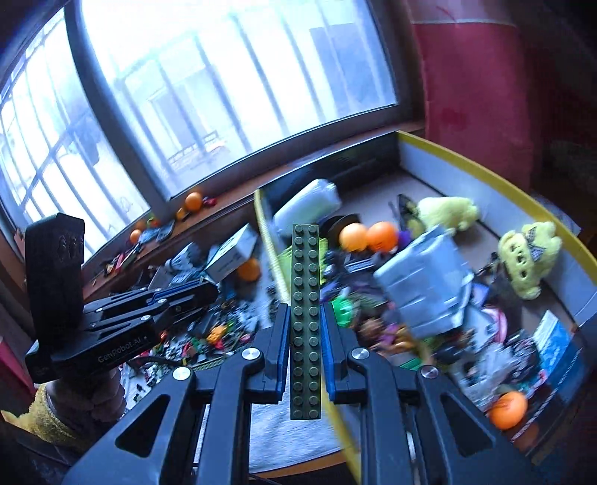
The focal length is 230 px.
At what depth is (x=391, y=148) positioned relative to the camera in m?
0.420

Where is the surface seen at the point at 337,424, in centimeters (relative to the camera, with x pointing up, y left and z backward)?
(-11.8, -2.3, -12.2)

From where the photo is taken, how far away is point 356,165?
42.5 centimetres

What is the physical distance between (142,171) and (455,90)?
26.06 inches

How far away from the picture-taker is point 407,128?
44.0 cm

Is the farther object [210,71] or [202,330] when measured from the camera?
[210,71]

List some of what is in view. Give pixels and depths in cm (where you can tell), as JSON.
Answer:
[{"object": "yellow box", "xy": [496, 179]}, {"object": "long green plate", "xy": [306, 317], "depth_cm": 11.2}]

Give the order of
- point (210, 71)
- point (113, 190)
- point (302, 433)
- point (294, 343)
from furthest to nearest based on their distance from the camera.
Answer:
point (113, 190) > point (210, 71) > point (302, 433) > point (294, 343)

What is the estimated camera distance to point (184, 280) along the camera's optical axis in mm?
381

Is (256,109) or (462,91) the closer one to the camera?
(462,91)

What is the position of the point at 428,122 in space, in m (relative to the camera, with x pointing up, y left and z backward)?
(0.242, -0.235, -0.336)

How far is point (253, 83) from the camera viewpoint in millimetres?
434

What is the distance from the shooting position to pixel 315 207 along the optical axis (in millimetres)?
348

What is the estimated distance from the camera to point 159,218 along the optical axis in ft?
1.569

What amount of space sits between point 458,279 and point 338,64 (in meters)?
0.522

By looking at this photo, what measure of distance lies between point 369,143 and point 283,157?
7.67 inches

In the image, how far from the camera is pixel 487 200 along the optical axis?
0.257 metres

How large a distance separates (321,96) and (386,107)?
0.167 meters
